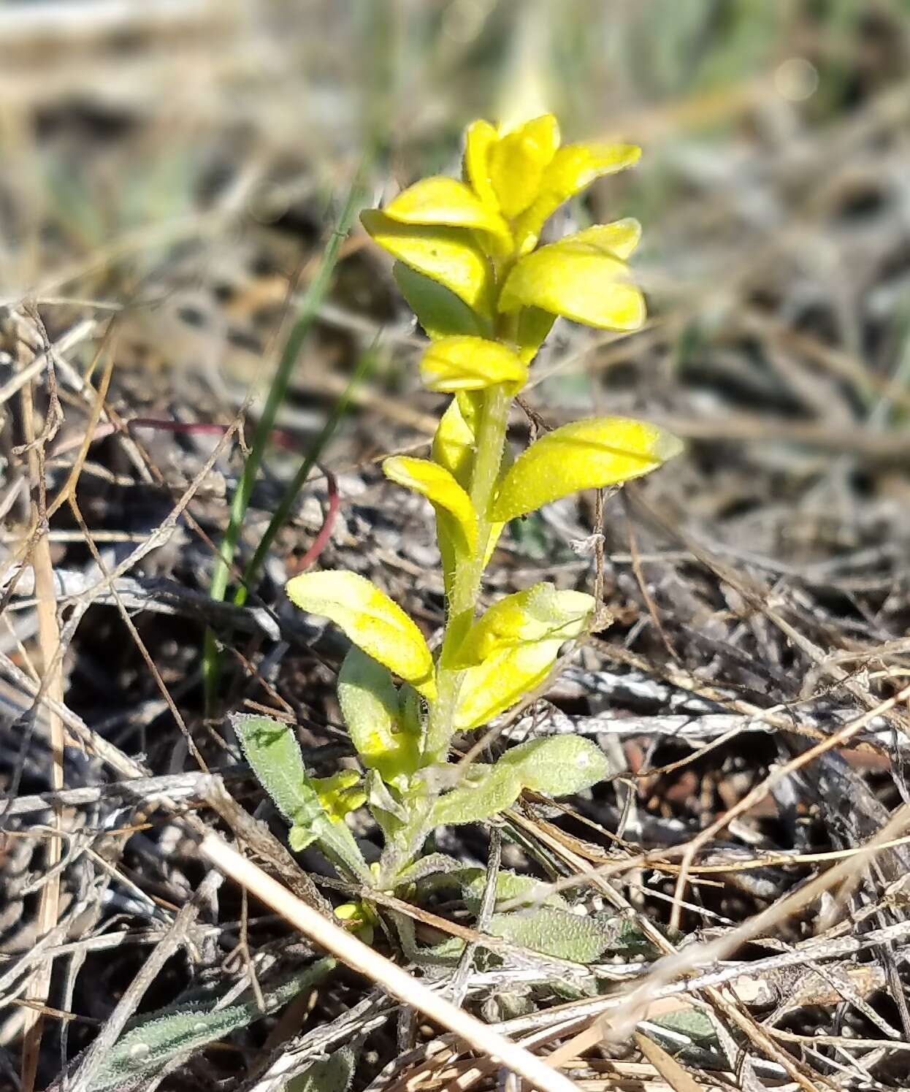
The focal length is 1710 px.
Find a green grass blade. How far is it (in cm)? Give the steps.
Pixel: (268, 425)
Opposite edges: (207, 705), (359, 172)
Size in pixels = sqrt((359 - 207)^2 + (705 - 172)^2) = 554 px
Actual size ≈ 7.1 cm
Depth = focal length * actual size / size in pixels = 1710 * 7.1 / 554 = 21.9 cm
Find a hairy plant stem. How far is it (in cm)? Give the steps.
Pixel: (467, 564)
Opposite edges: (435, 761), (500, 384)
Size in pixels = sqrt((500 - 435)^2 + (761 - 384)^2) = 383 px
Actual size ≈ 4.1 cm
Depth = focal length * actual size / size in pixels = 1710 * 4.1 / 383 = 18.3 cm
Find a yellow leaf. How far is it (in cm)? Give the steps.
Pixel: (581, 461)
Opposite edges: (494, 502), (669, 432)
Size in pixels = sqrt((669 - 494)^2 + (502 - 432)^2) = 188 px
Actual size ≈ 1.9 cm
Depth = focal length * actual size / size in pixels = 1710 * 1.9 / 188 = 17.3 cm
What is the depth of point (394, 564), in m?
0.237
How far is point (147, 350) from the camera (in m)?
0.294
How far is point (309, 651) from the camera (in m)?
0.221
